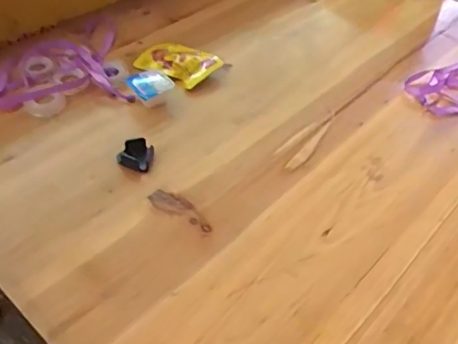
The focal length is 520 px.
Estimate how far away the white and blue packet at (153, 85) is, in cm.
64.5
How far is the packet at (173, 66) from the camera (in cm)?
67.8
